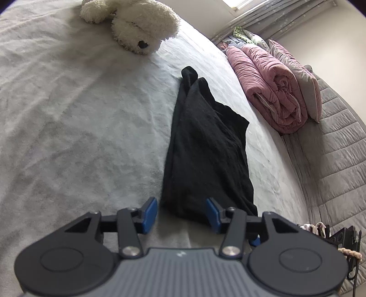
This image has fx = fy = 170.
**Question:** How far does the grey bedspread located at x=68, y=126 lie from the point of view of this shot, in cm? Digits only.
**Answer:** 13.2

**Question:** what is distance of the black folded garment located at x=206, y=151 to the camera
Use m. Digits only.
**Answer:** 0.251

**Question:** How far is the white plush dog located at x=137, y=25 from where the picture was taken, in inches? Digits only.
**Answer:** 9.0

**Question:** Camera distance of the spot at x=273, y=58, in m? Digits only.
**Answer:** 0.765

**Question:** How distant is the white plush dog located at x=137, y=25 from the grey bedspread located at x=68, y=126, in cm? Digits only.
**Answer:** 23.5

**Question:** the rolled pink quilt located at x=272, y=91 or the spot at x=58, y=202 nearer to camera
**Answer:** spot at x=58, y=202

